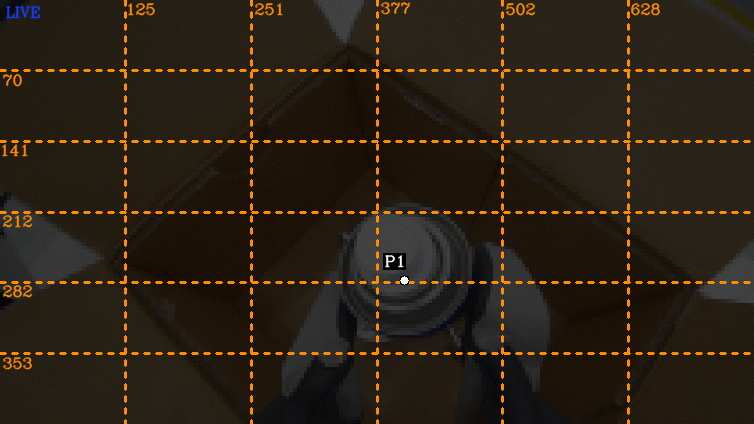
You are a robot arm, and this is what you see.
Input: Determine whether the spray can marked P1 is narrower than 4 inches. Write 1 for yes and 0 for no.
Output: 1
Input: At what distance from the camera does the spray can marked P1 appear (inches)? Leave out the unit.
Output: 4
